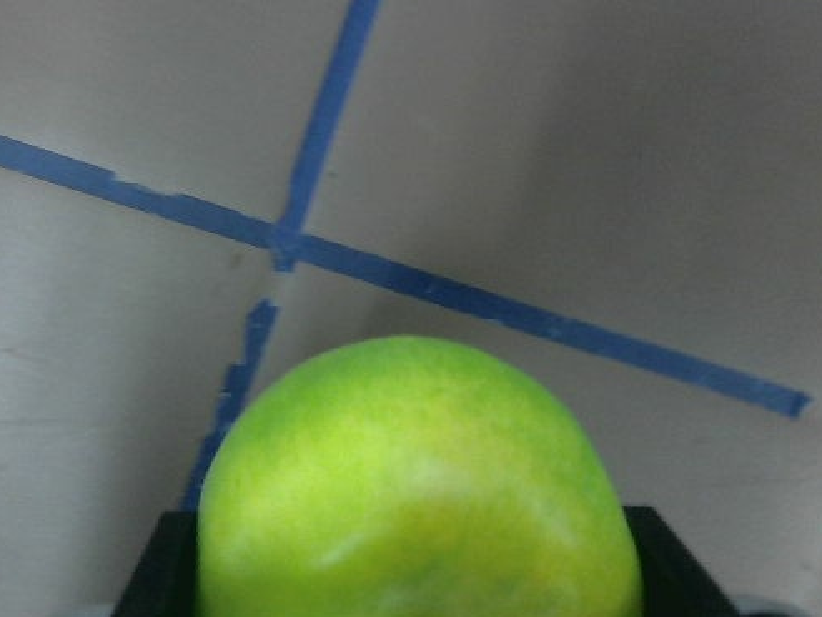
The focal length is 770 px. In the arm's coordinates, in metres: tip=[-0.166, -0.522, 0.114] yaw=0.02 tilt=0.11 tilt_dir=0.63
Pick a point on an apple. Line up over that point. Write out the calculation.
Apple: at (406, 498)
Going straight down, the gripper lands at: (402, 532)
Gap right in the picture ≈ -0.007 m
Gap up in the picture ≈ 0.024 m
Picture right, in the arm's axes = (cos(yaw), sin(yaw)) = (cos(0.02), sin(0.02)) = (1.000, 0.020)
Picture up, in the arm's axes = (-sin(yaw), cos(yaw)) = (-0.020, 1.000)
Move = gap right × picture right + gap up × picture up = -0.007 × (1.000, 0.020) + 0.024 × (-0.020, 1.000) = (-0.007, 0.024) m
Target = tip + move = (-0.166, -0.522) + (-0.007, 0.024) = (-0.173, -0.498) m
Distance to move = √((-0.007)² + 0.024²) = 0.025 m
Lined up already (within 0.02 m)? 0.025 ≥ 0.02, so no
